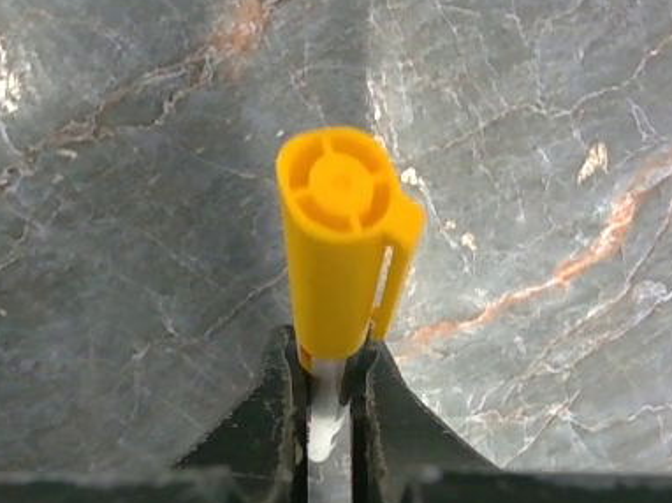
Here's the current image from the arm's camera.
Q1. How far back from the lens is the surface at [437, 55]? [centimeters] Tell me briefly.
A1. The surface at [437, 55] lies at roughly 16.4 centimeters from the camera.

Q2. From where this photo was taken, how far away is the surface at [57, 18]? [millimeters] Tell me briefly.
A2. The range from the camera to the surface at [57, 18] is 154 millimeters.

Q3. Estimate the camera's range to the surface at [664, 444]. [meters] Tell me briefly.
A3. In camera coordinates, the surface at [664, 444] has a depth of 0.228 meters.

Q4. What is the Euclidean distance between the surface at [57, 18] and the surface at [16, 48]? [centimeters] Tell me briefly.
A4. From the surface at [57, 18] to the surface at [16, 48] it is 1.2 centimeters.

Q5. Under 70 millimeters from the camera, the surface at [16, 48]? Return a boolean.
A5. false

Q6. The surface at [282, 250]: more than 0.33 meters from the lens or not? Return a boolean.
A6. false

